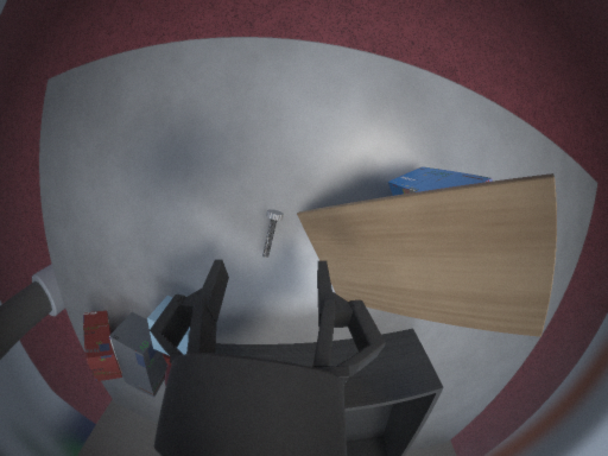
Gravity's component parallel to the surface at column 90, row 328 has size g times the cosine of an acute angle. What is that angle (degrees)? 0°
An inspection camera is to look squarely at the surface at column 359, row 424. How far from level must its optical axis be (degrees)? 90°
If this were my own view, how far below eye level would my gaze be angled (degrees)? 73°
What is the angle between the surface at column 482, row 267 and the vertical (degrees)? 41°
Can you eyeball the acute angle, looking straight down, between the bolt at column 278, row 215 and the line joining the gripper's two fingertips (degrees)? 75°
